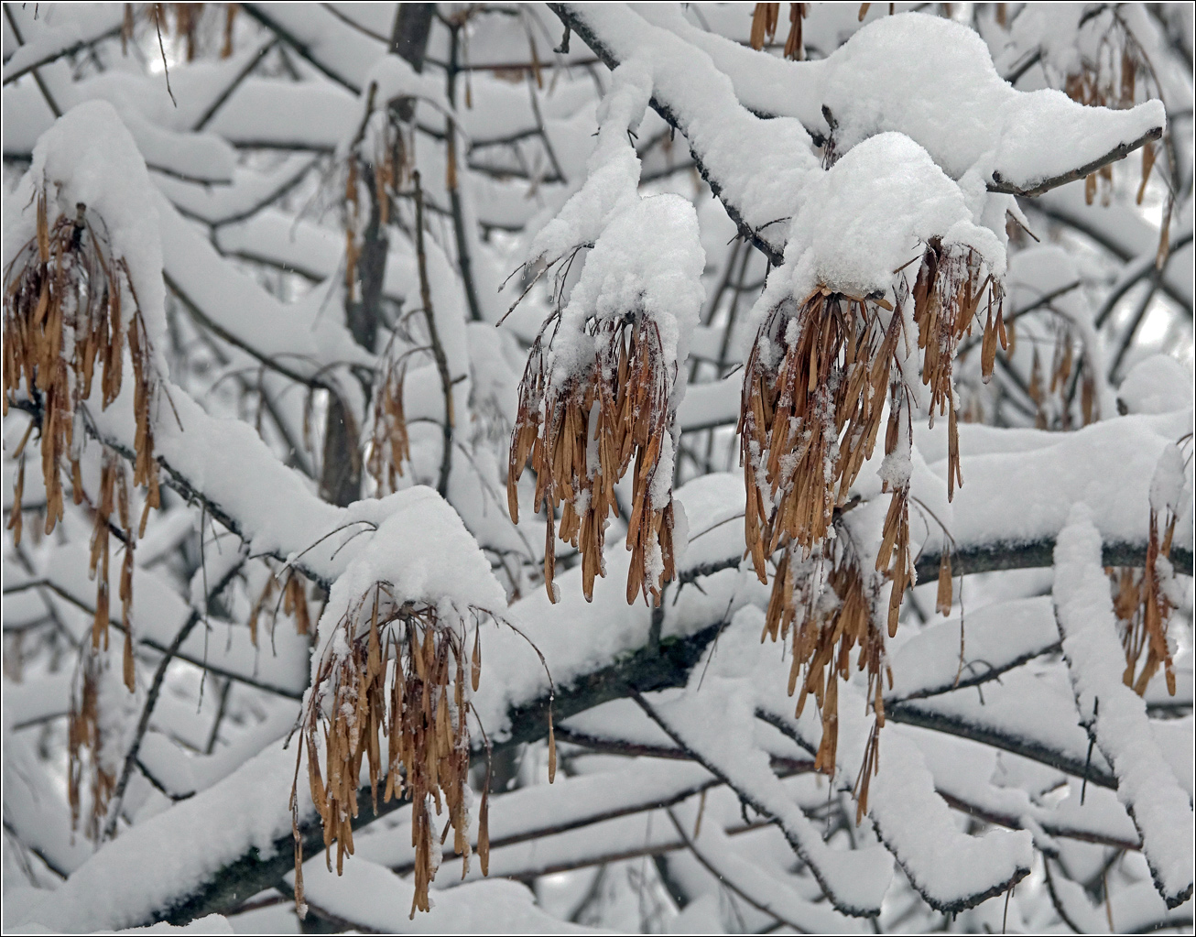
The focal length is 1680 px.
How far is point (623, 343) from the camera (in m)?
0.762
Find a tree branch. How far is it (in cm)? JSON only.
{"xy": [1074, 172], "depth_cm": 78.3}
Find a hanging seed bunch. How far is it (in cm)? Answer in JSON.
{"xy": [825, 457], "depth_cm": 74.2}
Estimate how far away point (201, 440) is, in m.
1.153
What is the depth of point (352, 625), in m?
0.868
